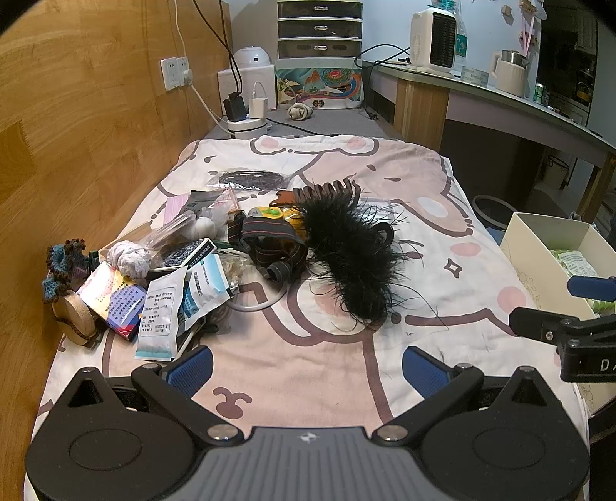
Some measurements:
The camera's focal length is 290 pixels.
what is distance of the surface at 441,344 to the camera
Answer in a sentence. Along the camera's viewing axis, the surface at 441,344 is 26.8 cm out.
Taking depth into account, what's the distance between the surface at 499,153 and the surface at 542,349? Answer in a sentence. A straight line from the surface at 499,153 to the surface at 542,349 would be 168.3 cm long.
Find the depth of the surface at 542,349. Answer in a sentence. Relative to the camera, the surface at 542,349 sits at a depth of 24.2 cm.
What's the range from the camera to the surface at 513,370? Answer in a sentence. The distance between the lens and the surface at 513,370 is 23.3 cm.
